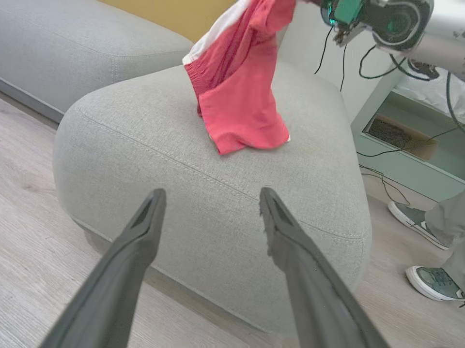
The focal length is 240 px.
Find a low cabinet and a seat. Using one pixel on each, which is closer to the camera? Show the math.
Low cabinet: pixel (418, 144), depth ~ 128.1 cm
Seat: pixel (201, 159), depth ~ 34.3 cm
Depths: 34.3 < 128.1
Closer to the camera: seat
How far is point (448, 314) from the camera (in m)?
0.685
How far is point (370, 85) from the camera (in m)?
1.263
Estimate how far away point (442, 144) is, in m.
1.246
